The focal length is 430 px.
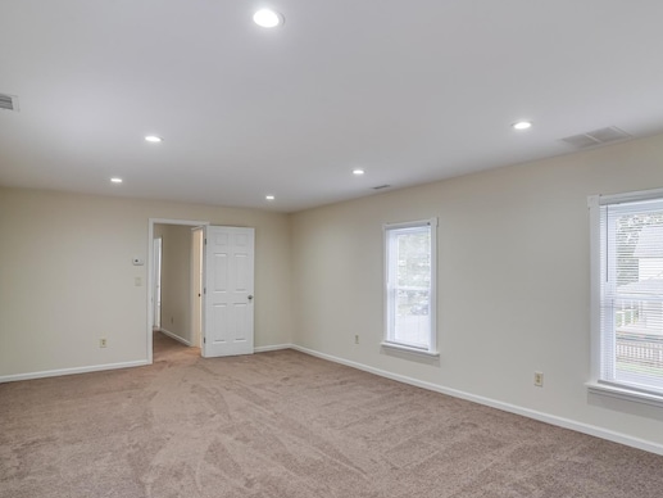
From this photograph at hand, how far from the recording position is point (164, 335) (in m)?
8.89

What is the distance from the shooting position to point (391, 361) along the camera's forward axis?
531cm

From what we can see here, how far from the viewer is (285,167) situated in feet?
13.9

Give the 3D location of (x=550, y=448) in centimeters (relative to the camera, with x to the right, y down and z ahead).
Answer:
(166, 151, 314)

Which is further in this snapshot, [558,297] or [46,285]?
[46,285]

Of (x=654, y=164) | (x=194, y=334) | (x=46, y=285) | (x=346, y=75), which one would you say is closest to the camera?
(x=346, y=75)

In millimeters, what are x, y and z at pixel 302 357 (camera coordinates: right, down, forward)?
(-446, 1674, 6587)

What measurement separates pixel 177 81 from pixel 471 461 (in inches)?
121

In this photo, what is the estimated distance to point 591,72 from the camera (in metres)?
2.16

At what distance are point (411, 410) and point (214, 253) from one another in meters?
4.02

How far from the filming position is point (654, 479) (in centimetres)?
266

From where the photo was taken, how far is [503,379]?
13.3ft

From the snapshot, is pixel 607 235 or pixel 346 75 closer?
pixel 346 75

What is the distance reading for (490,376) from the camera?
4.16m

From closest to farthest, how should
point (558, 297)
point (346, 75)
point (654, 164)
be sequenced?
point (346, 75) → point (654, 164) → point (558, 297)

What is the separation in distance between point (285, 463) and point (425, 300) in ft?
8.55

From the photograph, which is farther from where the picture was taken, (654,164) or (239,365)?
(239,365)

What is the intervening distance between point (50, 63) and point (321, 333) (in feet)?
16.8

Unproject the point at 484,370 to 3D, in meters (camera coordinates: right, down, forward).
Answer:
(1.54, 1.22, 4.22)

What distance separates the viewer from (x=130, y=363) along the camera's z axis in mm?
6033

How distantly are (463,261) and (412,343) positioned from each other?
1.25 metres

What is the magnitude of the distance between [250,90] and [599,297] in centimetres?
307

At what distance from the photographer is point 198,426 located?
12.2 ft
